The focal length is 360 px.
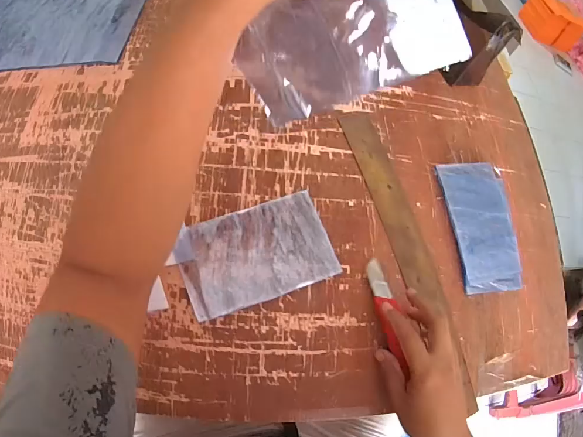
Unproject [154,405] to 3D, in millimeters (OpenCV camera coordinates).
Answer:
(-147, 205, 335)

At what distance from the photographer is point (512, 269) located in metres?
0.44

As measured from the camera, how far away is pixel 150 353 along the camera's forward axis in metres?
0.35

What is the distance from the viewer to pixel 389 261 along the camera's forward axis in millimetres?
424

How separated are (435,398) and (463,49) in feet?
1.01

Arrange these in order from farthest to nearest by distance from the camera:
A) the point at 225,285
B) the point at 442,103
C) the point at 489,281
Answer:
the point at 442,103 → the point at 489,281 → the point at 225,285

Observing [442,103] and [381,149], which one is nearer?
[381,149]

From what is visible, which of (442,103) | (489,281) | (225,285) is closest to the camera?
(225,285)

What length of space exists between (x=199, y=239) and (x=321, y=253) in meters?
0.14

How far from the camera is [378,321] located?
1.309 ft

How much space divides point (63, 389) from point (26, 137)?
40.4 centimetres

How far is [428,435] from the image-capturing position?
0.29m

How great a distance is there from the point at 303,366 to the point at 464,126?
1.437 ft

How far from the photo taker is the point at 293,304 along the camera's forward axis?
39.4 cm

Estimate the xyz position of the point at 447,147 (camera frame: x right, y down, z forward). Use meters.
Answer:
(0.236, -0.106, 0.503)

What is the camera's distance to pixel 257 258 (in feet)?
1.32

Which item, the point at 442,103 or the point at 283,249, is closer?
the point at 283,249

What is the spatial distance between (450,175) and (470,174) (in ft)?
0.13

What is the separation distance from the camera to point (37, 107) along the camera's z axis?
425mm

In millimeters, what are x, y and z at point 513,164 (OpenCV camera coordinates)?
(373, -89, 517)

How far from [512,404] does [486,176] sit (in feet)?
3.67

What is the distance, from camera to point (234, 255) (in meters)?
0.40
